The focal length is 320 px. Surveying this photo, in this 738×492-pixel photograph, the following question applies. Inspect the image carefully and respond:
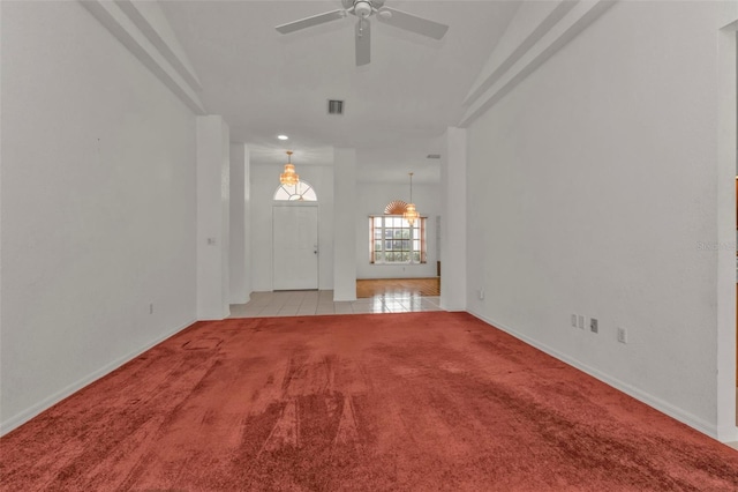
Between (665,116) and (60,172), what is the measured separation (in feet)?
13.6

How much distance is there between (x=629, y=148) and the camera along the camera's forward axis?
2309 millimetres

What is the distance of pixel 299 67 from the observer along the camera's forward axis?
400 cm

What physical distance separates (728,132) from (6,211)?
4.19m

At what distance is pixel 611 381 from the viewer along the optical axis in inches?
94.8

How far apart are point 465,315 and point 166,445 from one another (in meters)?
4.02

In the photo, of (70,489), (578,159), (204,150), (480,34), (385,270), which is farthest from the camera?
(385,270)

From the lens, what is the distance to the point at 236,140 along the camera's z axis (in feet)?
19.4

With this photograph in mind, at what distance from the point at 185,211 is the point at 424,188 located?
802 centimetres

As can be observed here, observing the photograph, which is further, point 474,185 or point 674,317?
point 474,185

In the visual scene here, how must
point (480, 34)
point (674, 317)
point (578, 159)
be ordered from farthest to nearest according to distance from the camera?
point (480, 34) → point (578, 159) → point (674, 317)

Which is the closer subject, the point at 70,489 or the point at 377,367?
the point at 70,489

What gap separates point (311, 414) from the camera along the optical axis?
202 cm

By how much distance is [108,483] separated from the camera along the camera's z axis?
143cm

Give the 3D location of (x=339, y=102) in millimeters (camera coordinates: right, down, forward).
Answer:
(-428, -2090, 4613)

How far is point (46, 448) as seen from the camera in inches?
66.1

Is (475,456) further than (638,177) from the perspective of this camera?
No

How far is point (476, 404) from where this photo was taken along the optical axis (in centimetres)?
213

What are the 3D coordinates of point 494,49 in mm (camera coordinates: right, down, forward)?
(1510, -2373, 3824)

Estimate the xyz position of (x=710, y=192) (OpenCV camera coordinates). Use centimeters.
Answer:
(197, -31, 183)

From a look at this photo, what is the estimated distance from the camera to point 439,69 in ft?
13.5

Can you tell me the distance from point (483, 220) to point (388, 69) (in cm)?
239

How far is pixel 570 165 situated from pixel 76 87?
4104mm
